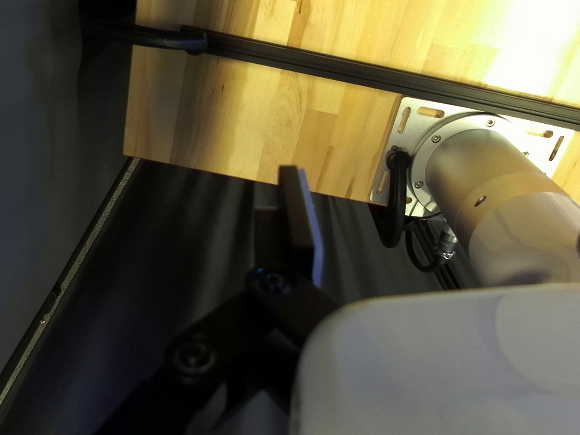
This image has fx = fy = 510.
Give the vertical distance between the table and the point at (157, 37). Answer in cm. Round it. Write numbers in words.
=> five centimetres
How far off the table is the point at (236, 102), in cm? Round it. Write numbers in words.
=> zero centimetres
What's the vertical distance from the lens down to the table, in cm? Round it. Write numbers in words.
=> fifty-three centimetres
